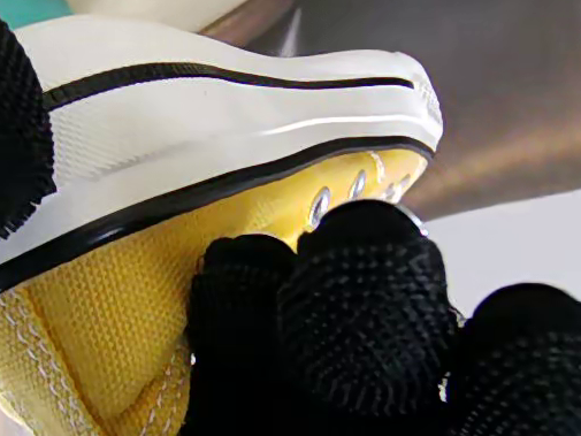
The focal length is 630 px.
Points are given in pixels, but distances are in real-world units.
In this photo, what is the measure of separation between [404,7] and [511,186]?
149 mm

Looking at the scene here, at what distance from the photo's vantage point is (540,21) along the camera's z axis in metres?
0.421

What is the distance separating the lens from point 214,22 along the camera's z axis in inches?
23.44

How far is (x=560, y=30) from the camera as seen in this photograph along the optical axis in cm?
41.3

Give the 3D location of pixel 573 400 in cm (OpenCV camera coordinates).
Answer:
(3.6, 2.4, 8.6)

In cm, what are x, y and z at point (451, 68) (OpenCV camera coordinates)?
(10.7, -10.1, 46.1)

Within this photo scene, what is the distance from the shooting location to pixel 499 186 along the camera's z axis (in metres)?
0.448

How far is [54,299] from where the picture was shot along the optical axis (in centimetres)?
9.8

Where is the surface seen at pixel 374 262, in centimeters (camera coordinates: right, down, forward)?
(1.1, 0.6, 8.6)

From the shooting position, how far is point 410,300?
0.088 m

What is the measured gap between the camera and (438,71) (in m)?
0.468

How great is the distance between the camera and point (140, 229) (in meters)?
0.108

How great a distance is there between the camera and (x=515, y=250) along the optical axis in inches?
17.56
